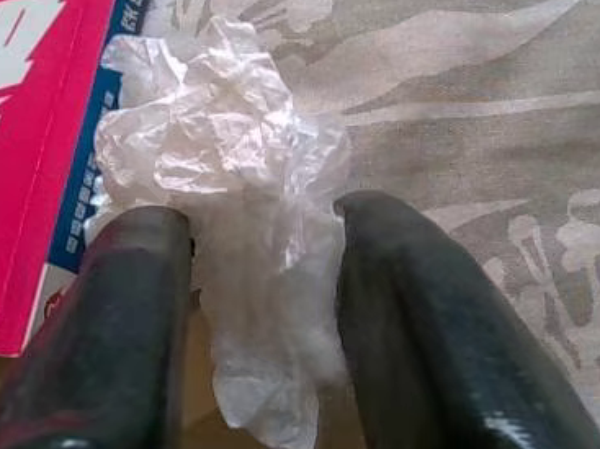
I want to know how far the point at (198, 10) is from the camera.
roughly 12.6cm
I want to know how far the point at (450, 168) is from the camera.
roughly 11.7cm
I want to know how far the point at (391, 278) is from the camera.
roughly 7.5cm
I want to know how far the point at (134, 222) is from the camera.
roughly 9.5cm
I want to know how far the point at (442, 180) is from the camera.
roughly 11.7cm
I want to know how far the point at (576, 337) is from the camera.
roughly 11.7cm
